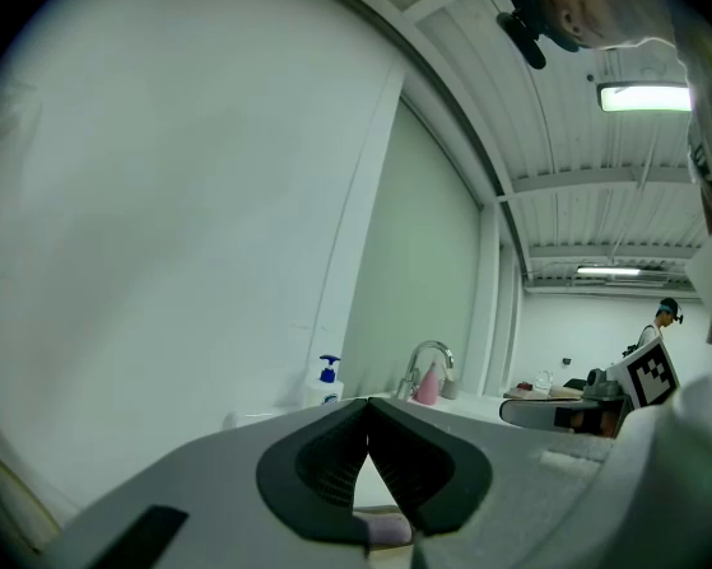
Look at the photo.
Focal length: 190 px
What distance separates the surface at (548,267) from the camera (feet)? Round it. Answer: 10 feet
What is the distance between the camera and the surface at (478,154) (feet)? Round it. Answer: 5 feet
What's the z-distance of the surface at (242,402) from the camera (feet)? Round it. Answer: 1 foot
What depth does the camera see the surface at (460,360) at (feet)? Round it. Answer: 5 feet
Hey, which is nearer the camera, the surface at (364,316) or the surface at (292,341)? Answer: the surface at (292,341)
